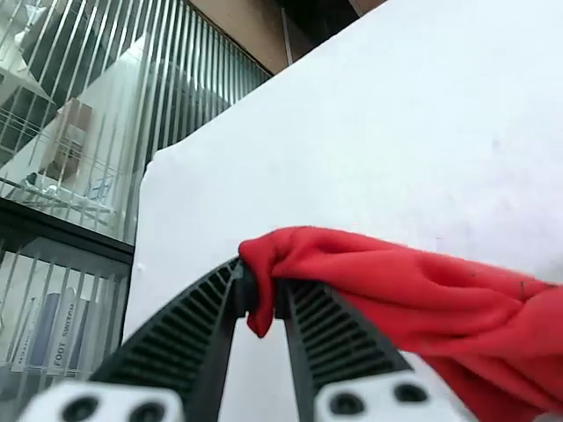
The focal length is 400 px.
**Question:** camera to the red shirt at (422, 291) distance pls
Report lengths in inches. Round it. Answer in a sentence.
**Answer:** That's 5 inches.

**Question:** Measure the straight-line distance from the point at (158, 272) to the red shirt at (422, 291). Report lengths in inches. Round it. Answer in a sentence.
**Answer:** The distance is about 20 inches.

**Question:** quick check: the point at (320, 282) or the point at (325, 170) closer to cam? Answer in a sentence.
**Answer:** Pretty sure it's the point at (320, 282).

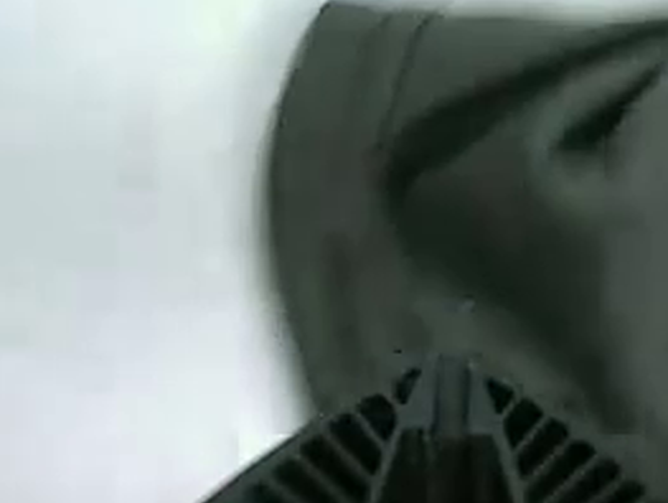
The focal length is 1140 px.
**Question:** camera to the point at (448, 392) distance pls
Report lengths in inches. Round it. Answer in a sentence.
**Answer:** That's 5 inches.

**Question:** Measure the straight-line distance from the point at (140, 171) to the point at (448, 392). Report lengths in inches. Round it. Answer in a sentence.
**Answer:** The distance is about 4 inches.

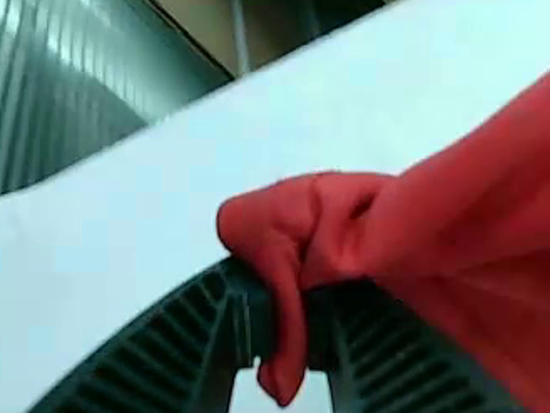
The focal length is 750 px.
**Question:** camera to the point at (502, 44) distance pls
Report lengths in inches. Round it. Answer in a sentence.
**Answer:** That's 19 inches.

**Question:** Measure the straight-line distance from the point at (407, 328) to the point at (502, 44). Report lengths in inches. Round it. Answer in a sentence.
**Answer:** The distance is about 17 inches.

